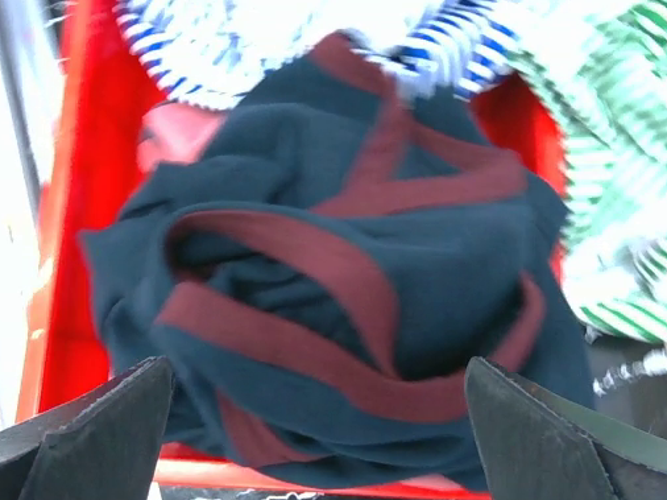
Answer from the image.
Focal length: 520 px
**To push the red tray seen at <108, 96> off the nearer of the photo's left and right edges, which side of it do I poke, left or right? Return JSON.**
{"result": "right"}

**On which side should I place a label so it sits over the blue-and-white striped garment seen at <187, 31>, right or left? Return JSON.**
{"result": "left"}

